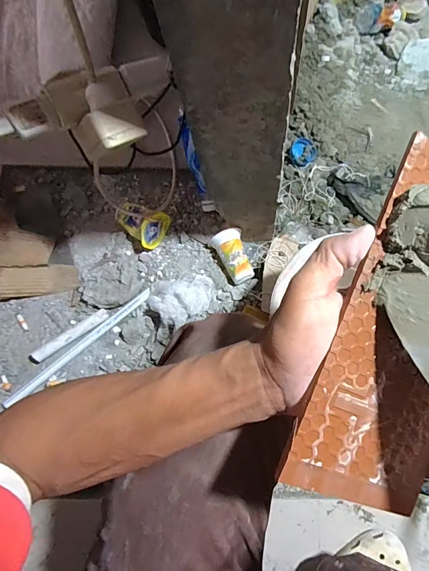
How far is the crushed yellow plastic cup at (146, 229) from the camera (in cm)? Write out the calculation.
Edge pixels: (115, 213), (169, 227)
Real size ≈ 10.7 cm
Size in pixels = √((169 - 115)² + (227 - 213)²) = 56 px
Focal length ≈ 360 px
Distance from the camera = focal length × real size / size in pixels = 360 × 10.7 / 56 = 68.8 cm
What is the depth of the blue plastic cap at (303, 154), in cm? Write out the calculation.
Edge pixels: (301, 137), (301, 167)
Real size ≈ 6.9 cm
Size in pixels = 167 - 137 = 30 px
Distance from the camera = focal length × real size / size in pixels = 360 × 6.9 / 30 = 82.8 cm
